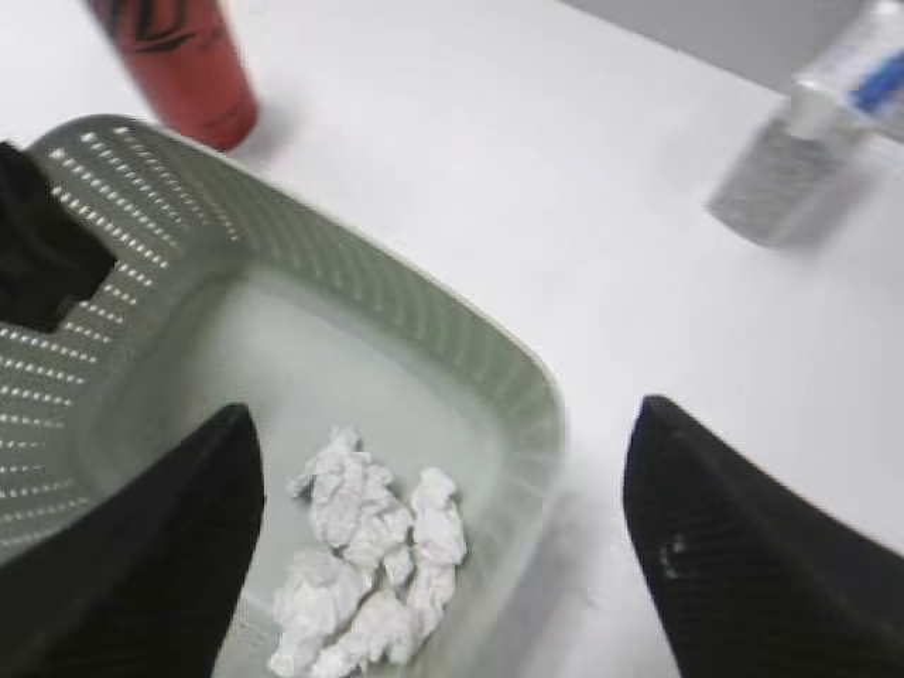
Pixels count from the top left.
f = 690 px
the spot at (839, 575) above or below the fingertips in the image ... below
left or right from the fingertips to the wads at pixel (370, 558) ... left
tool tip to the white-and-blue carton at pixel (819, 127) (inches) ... 9.1
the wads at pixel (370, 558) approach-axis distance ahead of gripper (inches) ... 5.2
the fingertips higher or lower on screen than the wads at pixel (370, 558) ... higher
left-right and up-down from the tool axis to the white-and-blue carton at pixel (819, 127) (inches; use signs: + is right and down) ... 5.9, -1.0
